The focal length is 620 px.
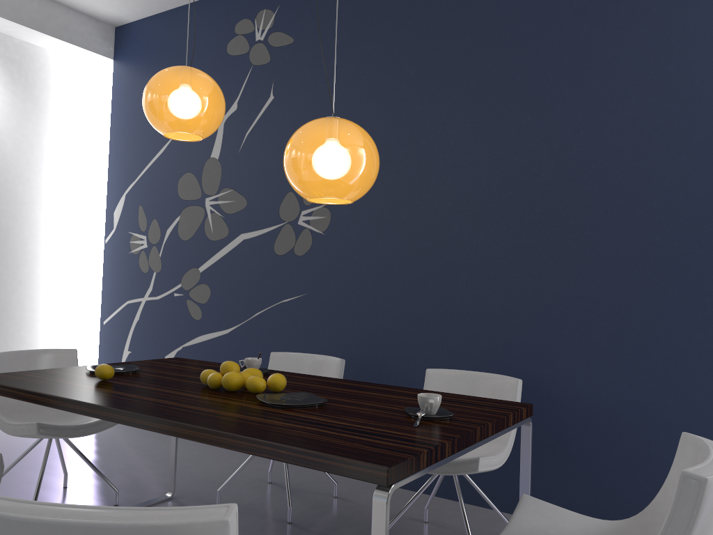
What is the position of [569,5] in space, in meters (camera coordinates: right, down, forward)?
(1.16, -1.43, 3.37)

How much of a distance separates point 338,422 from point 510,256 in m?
1.87

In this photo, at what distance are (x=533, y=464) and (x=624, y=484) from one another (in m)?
0.46

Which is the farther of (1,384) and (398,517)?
(398,517)

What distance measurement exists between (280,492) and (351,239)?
162 cm

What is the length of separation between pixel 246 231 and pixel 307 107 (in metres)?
1.01

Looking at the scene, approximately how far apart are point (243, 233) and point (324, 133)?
257cm

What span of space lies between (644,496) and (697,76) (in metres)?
2.07

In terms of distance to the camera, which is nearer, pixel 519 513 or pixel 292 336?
pixel 519 513

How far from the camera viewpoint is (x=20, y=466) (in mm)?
3949

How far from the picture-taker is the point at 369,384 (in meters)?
2.74

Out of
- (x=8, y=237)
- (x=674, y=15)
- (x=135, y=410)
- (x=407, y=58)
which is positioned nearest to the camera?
(x=135, y=410)

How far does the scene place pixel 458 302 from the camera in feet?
11.9

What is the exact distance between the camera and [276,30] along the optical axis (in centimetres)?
452

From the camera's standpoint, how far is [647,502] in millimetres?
3033

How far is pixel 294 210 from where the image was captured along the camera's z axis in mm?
4343

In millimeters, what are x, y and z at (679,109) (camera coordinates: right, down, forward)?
(1594, -777, 3044)

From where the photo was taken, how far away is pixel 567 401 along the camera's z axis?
3.27 meters

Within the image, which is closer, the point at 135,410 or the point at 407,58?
the point at 135,410

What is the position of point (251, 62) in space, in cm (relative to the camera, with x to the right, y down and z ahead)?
(-79, -154, 465)

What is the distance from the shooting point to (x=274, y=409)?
2.12 meters

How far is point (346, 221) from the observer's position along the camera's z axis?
410 centimetres

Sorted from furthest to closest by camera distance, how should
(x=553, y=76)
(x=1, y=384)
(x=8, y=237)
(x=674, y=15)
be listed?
(x=8, y=237)
(x=553, y=76)
(x=674, y=15)
(x=1, y=384)
